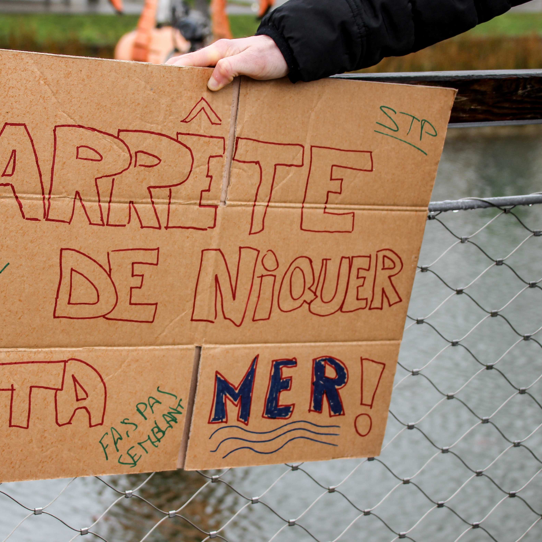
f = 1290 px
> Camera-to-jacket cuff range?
about 1.38 m
